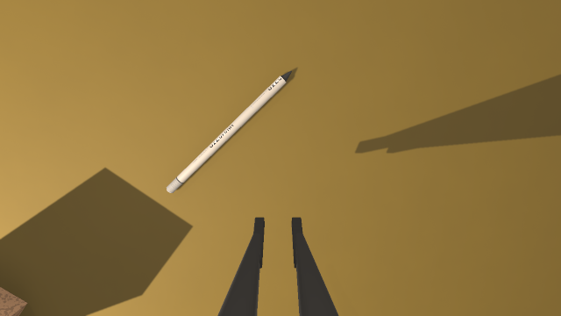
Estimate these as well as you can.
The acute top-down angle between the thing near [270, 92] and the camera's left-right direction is 43°.
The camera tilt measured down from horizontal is 79°.
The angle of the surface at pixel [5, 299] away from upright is 0°.
